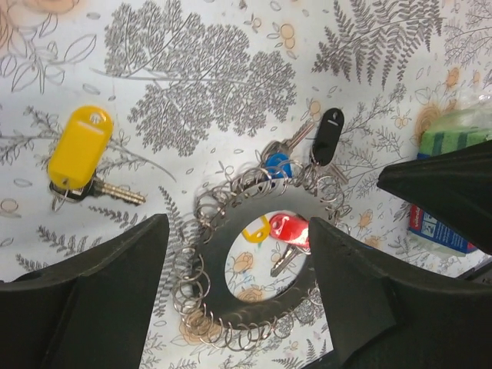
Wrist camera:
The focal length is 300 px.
**Question:** how long the yellow tag at pixel x=78, y=154 is? Reply in plain English.
**Answer:** The object referred to as the yellow tag at pixel x=78, y=154 is roughly 4.9 cm long.

**Question:** hey which is further back, the yellow tag at pixel x=78, y=154 or the black tag at pixel x=328, y=134
Reply in plain English.
**Answer:** Between the yellow tag at pixel x=78, y=154 and the black tag at pixel x=328, y=134, the object deeper in the scene is the black tag.

**Question:** How far does the red tag at pixel x=287, y=228 lie from the point of view of this shot? Reply in plain English.
**Answer:** The camera sees the red tag at pixel x=287, y=228 at a depth of 25.2 cm.

**Question:** Tell me the actual length of the black tag at pixel x=328, y=134. Reply in plain English.
**Answer:** Measured end to end, the black tag at pixel x=328, y=134 is approximately 4.6 cm.

